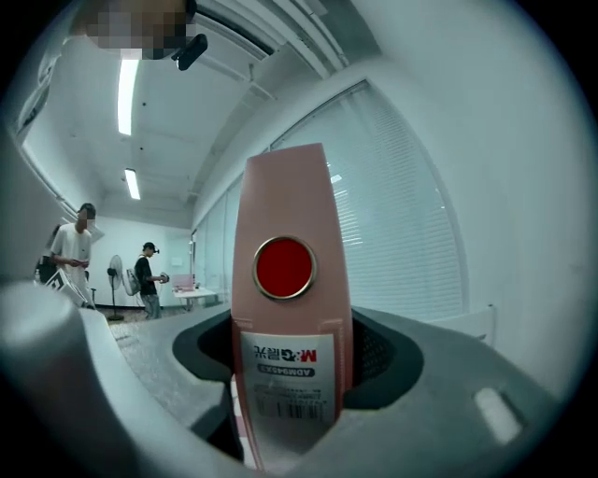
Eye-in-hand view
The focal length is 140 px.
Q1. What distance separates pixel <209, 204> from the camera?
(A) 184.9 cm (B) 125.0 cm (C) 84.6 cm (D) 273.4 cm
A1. (D)

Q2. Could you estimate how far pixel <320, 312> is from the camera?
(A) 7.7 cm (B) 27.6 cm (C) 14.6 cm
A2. (A)

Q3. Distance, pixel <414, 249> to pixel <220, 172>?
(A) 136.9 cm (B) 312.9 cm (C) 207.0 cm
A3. (B)

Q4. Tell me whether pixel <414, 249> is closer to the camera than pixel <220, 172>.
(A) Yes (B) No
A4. (A)

